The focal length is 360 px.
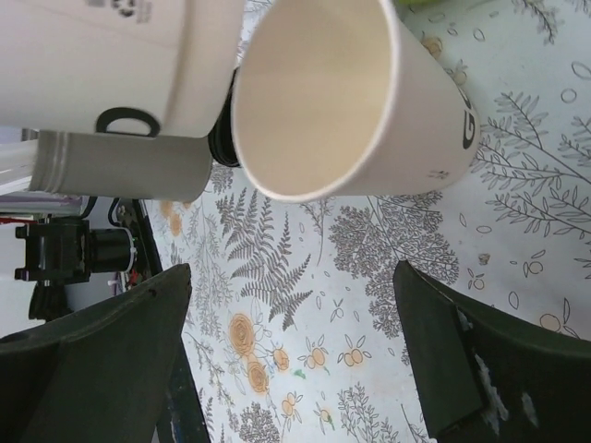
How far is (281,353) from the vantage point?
306mm

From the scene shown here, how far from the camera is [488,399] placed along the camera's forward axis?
0.077 meters

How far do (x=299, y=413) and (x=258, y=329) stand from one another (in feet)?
0.257

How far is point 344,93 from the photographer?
0.178 meters

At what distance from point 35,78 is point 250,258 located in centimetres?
26.5

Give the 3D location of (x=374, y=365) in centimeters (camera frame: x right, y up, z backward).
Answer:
(5.2, -9.3, -24.1)

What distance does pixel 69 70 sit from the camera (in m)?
0.084

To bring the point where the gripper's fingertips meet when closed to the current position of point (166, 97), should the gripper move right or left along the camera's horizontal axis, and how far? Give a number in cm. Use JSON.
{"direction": "left", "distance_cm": 3.4}

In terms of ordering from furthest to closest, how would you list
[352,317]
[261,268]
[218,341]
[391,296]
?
[218,341] → [261,268] → [352,317] → [391,296]

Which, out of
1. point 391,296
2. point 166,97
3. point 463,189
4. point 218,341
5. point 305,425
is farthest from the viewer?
point 218,341

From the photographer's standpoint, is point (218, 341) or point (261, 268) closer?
point (261, 268)

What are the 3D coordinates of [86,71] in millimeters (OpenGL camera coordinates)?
(-50, 37, -85)

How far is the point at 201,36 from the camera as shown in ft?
0.302

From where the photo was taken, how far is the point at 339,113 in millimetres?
182

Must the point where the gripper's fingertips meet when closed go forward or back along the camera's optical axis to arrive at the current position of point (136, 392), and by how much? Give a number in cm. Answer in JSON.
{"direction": "back", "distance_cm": 5.0}

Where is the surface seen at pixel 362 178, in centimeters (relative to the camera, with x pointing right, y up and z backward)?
(2.4, 1.7, -12.9)

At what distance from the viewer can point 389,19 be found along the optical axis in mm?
111

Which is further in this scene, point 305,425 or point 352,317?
point 305,425

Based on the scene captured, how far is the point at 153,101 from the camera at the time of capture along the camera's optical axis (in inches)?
3.85

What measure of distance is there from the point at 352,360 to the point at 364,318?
32 millimetres

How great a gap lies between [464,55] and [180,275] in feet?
0.630

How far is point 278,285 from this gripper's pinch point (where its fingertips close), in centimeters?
16.5

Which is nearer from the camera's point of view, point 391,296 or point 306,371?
point 391,296

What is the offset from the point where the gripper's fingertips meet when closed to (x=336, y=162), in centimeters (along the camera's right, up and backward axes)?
(2.1, 5.0, -2.7)

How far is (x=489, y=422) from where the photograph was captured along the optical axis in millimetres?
77

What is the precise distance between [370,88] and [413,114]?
0.064m

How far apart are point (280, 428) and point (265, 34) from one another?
294 millimetres
